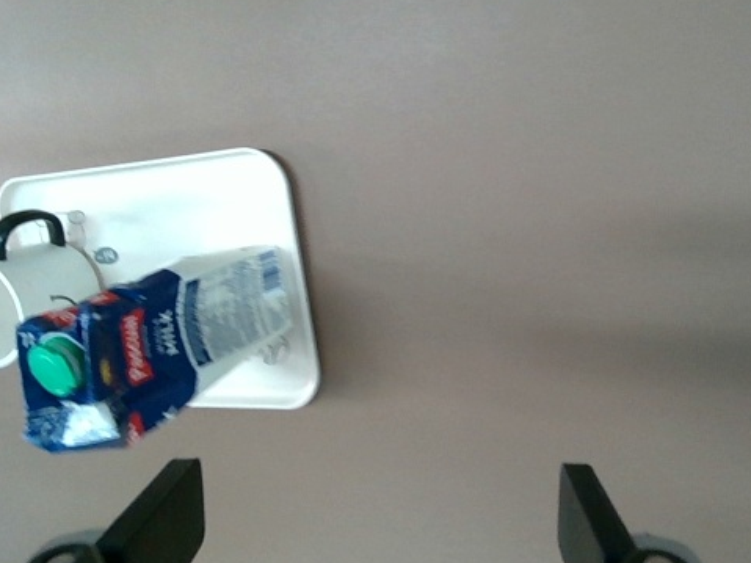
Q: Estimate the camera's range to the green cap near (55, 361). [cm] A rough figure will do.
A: roughly 32 cm
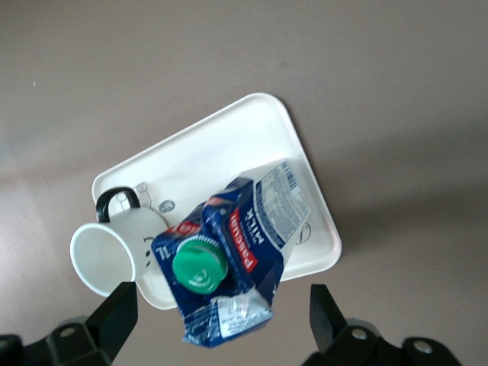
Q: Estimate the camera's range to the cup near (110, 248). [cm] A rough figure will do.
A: roughly 40 cm
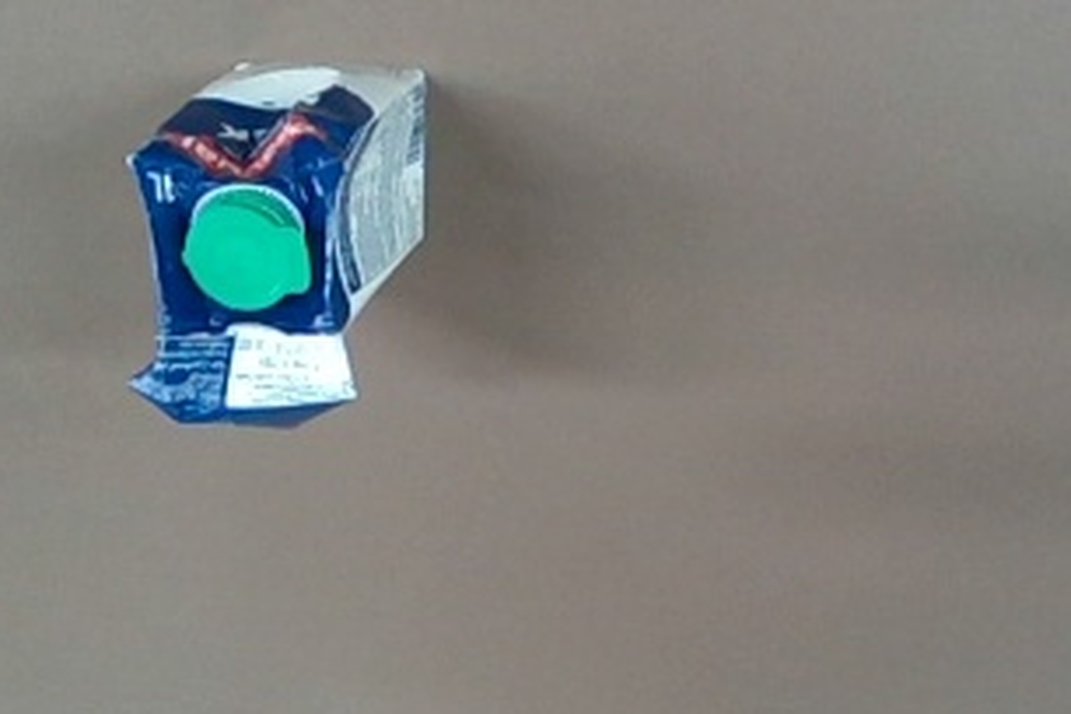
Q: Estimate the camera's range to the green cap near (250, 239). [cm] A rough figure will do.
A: roughly 37 cm
